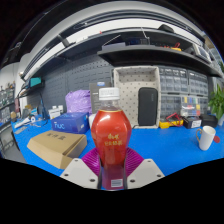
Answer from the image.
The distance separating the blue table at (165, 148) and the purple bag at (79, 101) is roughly 566 millimeters.
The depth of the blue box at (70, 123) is 398 millimeters.
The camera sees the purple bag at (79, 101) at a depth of 567 millimeters.
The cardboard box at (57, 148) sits 222 millimeters from the camera.
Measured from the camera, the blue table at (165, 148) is 274 millimeters away.
